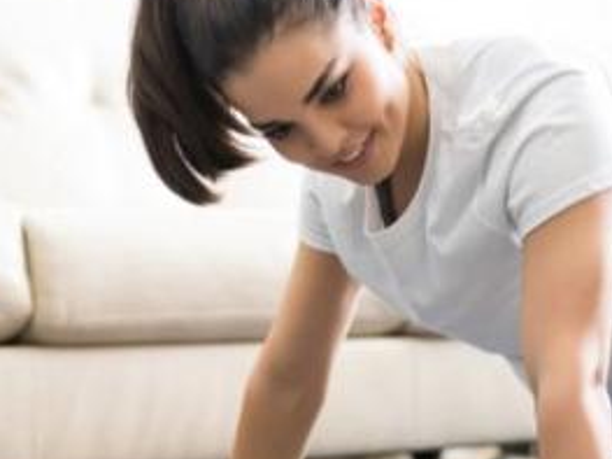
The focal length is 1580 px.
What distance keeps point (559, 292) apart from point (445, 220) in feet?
0.55

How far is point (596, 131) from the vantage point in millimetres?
1098

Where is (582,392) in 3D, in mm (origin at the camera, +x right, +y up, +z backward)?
(178, -105, -1002)

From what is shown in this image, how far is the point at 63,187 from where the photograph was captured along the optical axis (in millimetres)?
2565

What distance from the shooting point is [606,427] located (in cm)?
101

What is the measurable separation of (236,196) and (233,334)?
730mm

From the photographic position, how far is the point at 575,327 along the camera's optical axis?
1.03 meters

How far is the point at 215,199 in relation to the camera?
1.20 meters

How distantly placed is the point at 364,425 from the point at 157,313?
36cm

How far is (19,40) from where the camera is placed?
8.65 feet

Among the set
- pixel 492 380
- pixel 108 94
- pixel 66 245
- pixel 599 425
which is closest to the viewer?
pixel 599 425

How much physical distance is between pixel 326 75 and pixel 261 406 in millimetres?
429

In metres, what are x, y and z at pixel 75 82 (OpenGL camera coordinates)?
(-0.38, 0.24, -2.68)

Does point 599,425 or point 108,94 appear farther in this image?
point 108,94

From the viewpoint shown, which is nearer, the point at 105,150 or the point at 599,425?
the point at 599,425

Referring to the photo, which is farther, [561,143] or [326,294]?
[326,294]

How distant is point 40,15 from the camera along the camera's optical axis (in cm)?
267

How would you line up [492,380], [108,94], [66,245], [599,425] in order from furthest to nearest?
[108,94]
[492,380]
[66,245]
[599,425]

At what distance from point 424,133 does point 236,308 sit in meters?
0.80

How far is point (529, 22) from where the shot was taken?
3656mm

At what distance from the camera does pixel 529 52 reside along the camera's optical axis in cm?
118

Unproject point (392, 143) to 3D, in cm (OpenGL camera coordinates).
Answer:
(6, 6, -114)

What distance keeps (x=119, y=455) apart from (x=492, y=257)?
825 mm
